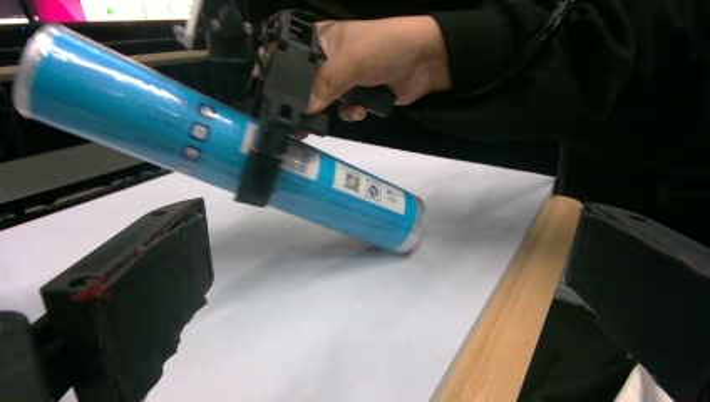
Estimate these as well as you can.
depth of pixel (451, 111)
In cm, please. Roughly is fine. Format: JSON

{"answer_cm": 31}

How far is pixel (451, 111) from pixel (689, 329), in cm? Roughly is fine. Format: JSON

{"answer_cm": 27}

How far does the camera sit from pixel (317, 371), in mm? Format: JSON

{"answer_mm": 243}

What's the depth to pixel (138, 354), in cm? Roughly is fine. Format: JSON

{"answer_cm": 6}

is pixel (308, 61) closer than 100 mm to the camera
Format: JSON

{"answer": false}

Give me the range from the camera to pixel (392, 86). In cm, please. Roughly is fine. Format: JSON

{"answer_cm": 30}

